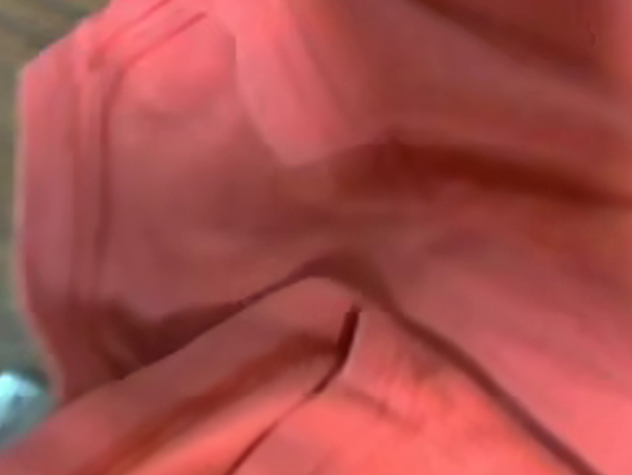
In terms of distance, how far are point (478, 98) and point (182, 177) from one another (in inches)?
2.73

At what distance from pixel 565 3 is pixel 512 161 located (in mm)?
41

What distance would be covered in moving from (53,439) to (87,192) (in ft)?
0.190

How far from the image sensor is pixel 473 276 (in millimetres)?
206

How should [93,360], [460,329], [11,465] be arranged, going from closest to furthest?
[11,465], [93,360], [460,329]

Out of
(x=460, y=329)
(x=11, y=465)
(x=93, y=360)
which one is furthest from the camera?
(x=460, y=329)

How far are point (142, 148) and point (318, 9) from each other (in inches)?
1.98

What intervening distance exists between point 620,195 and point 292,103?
0.079 metres

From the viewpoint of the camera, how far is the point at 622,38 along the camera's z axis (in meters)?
0.212

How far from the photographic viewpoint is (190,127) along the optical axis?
198mm

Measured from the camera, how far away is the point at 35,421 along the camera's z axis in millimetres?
182

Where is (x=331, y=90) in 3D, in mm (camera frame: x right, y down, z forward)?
(3, -33, 195)

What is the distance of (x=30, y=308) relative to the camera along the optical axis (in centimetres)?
18.6

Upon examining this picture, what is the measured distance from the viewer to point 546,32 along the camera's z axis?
8.30 inches

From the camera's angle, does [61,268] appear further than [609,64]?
No

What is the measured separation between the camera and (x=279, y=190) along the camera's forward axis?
0.652ft

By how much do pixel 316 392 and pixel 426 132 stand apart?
63mm

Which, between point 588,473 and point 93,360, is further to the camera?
point 588,473

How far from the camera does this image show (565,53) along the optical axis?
0.210 m

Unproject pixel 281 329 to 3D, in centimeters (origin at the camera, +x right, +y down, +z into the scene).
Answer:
(-0.8, 2.0, 18.7)

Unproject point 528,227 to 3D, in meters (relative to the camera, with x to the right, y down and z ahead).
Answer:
(0.049, -0.002, 0.208)

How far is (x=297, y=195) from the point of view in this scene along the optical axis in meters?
0.199
